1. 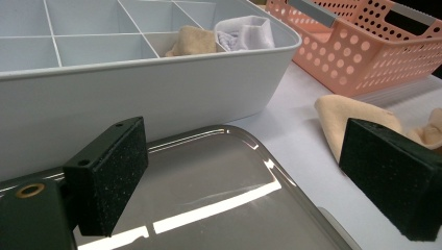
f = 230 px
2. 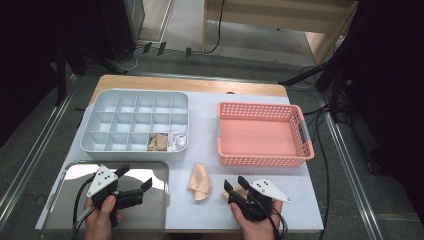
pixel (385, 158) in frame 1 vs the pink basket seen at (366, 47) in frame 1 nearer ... pixel (385, 158) in frame 1
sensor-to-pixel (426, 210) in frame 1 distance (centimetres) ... 6.4
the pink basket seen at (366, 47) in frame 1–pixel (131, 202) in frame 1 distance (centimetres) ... 27.8
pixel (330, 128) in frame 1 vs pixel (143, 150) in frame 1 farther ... pixel (330, 128) in frame 1
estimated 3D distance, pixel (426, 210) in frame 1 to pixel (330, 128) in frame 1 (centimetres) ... 16.3
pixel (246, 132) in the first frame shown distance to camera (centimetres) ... 20.3
